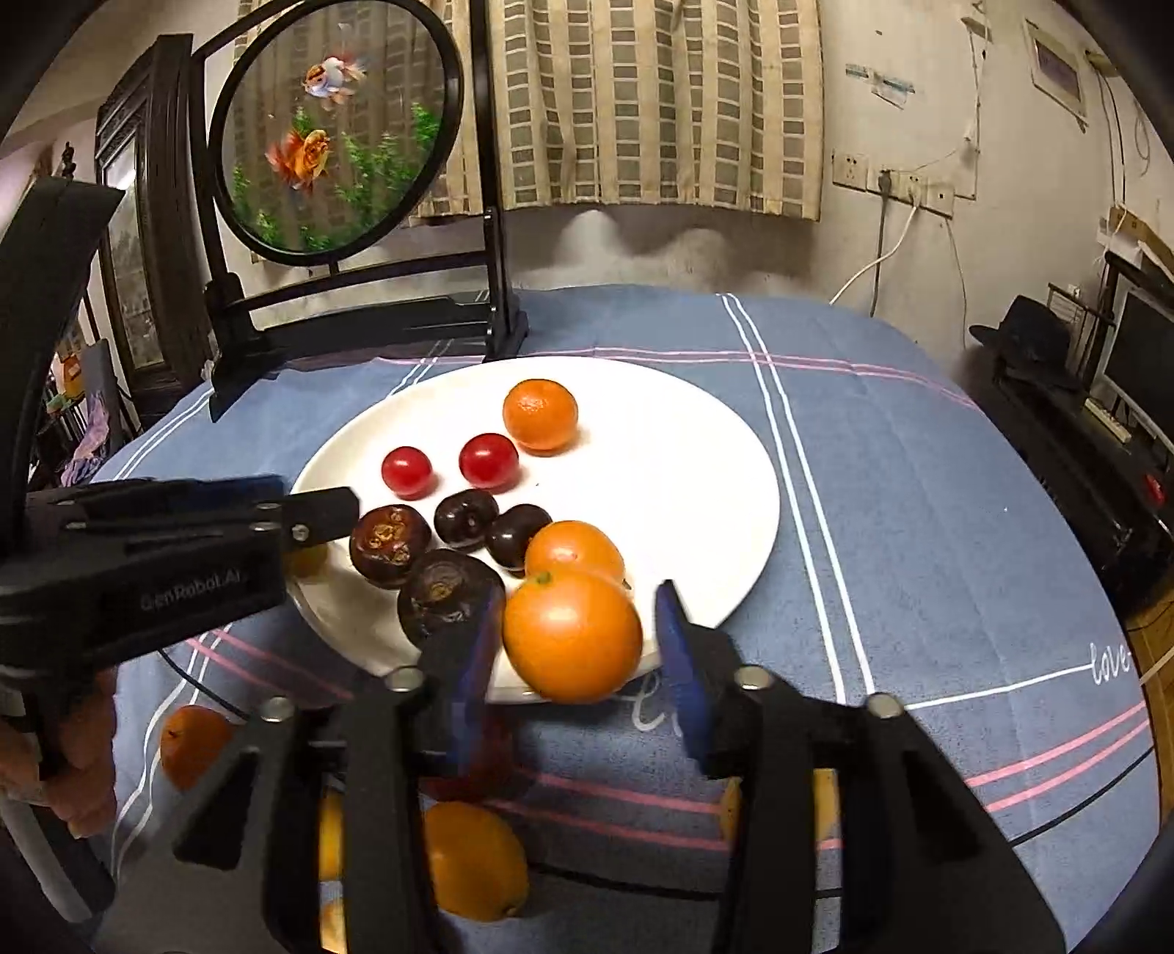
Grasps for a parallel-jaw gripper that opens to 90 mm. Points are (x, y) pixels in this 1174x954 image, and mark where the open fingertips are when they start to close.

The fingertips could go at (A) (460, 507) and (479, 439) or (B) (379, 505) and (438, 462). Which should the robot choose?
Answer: B

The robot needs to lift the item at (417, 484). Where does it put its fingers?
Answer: [[365, 481], [463, 487]]

